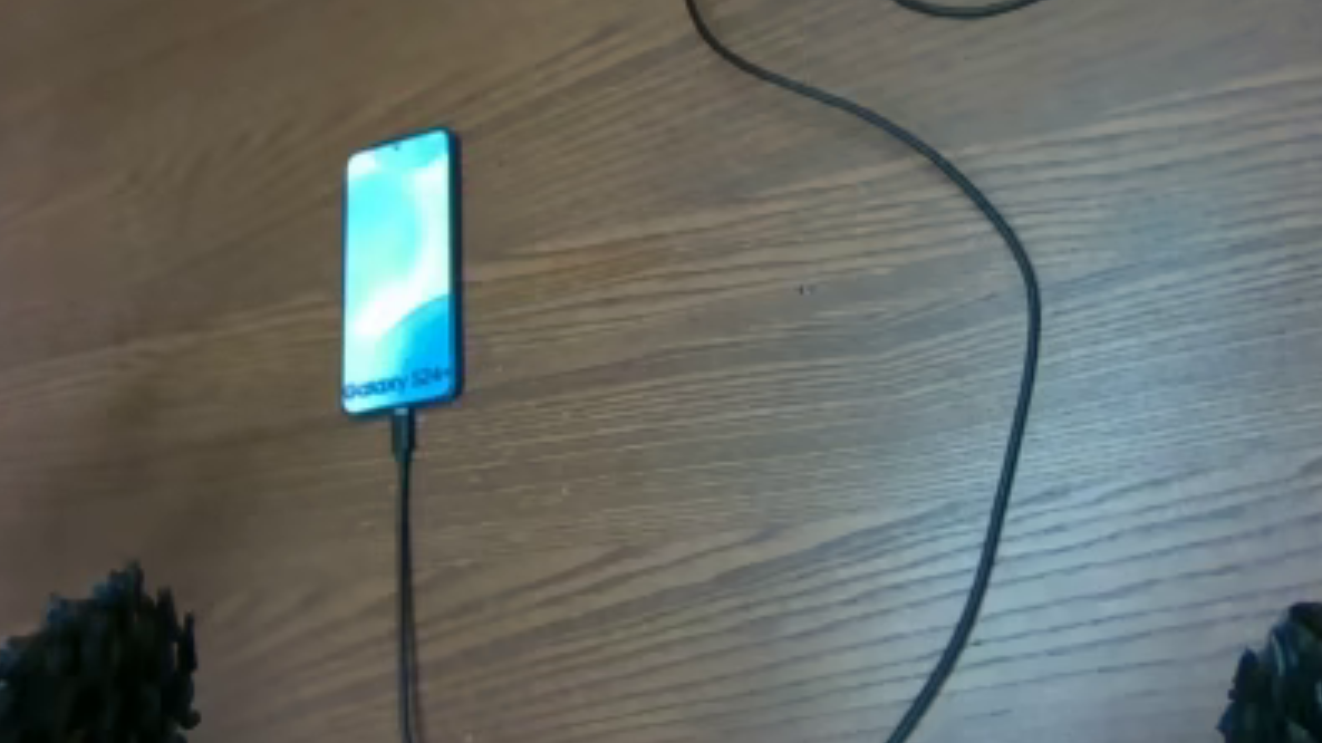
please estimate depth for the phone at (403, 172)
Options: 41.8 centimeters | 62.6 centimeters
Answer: 62.6 centimeters
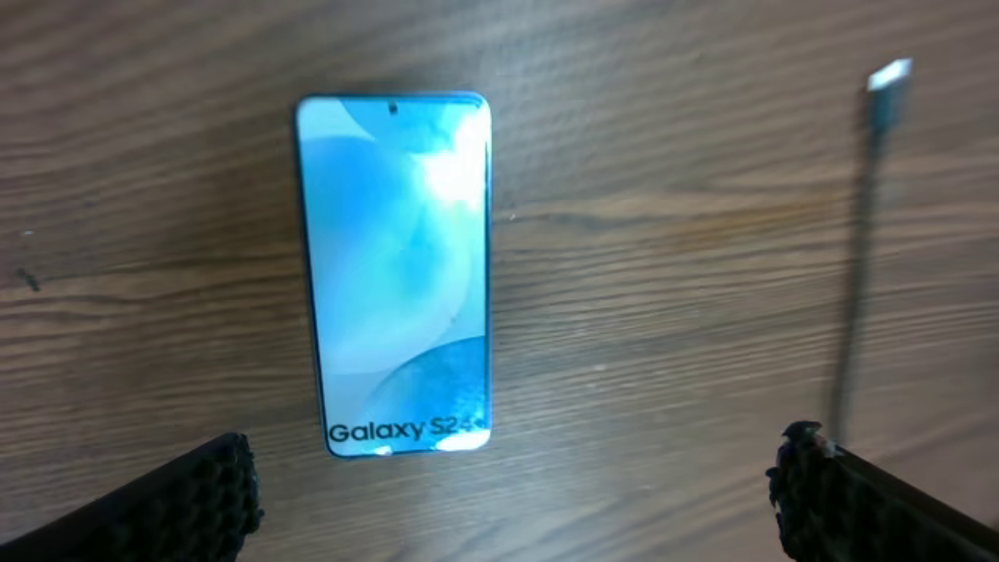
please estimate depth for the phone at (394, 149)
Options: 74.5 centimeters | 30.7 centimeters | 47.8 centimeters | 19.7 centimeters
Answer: 19.7 centimeters
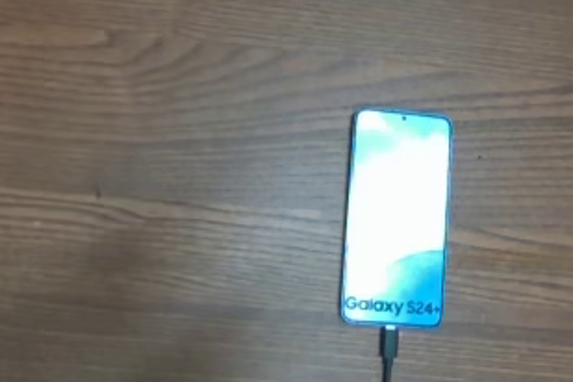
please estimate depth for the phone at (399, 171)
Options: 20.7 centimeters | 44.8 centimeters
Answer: 44.8 centimeters
